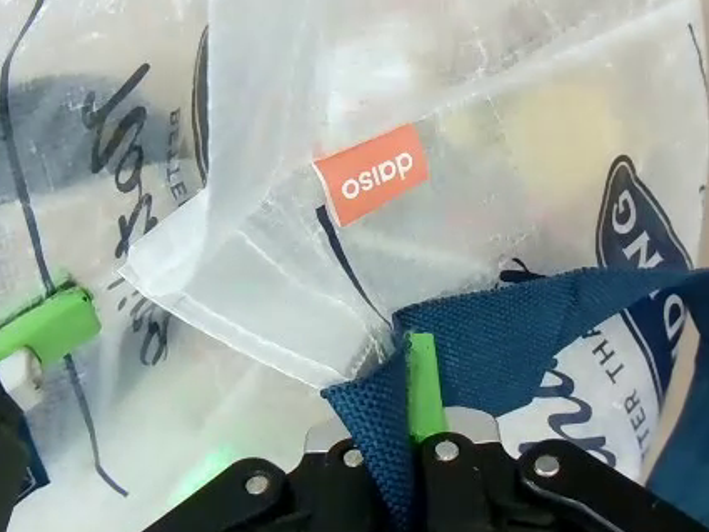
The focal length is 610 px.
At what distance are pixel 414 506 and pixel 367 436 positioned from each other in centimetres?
1.6

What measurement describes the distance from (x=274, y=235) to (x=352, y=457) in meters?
0.047

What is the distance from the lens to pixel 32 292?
18.3 cm

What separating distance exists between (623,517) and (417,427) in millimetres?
43

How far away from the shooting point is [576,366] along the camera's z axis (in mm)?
164

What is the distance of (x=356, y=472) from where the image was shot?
0.102 m

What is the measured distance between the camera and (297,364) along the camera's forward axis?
0.397ft

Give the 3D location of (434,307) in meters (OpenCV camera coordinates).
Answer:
(0.019, 0.010, 0.140)

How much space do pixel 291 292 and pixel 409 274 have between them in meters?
0.030

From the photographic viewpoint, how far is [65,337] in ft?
0.610

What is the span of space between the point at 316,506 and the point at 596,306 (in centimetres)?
10.6

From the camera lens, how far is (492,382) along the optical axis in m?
0.149

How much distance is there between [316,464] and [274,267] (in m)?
0.040

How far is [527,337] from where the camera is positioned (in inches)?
5.99

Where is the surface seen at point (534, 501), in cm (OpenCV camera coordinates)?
(3.0, 3.9, 9.3)

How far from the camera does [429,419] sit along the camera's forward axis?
0.115 m

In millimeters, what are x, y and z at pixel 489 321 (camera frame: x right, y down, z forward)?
(33, 14, 146)

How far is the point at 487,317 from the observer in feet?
0.476
